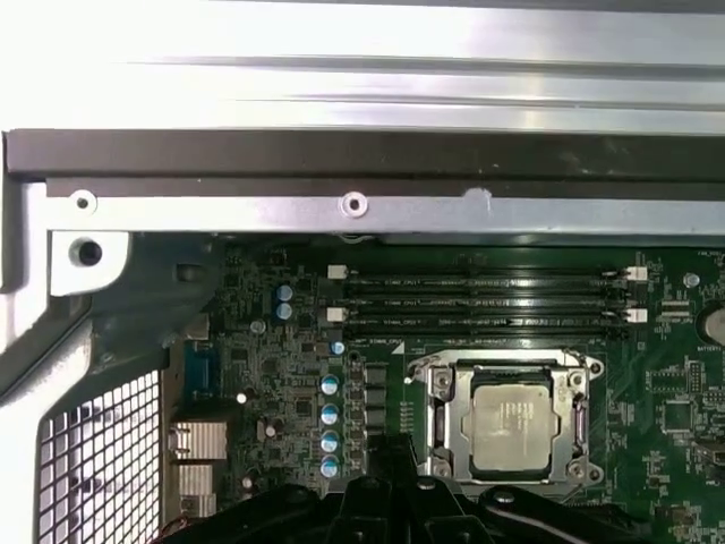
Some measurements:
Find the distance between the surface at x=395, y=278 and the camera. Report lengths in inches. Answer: 9.1 inches
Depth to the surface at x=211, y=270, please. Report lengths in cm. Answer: 17.3 centimeters
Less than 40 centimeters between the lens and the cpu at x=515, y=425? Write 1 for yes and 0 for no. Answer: 1
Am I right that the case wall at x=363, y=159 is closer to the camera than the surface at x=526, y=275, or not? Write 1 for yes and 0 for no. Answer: 1
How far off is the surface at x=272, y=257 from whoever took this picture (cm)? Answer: 23.1 centimeters
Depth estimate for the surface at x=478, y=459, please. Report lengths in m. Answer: 0.224 meters
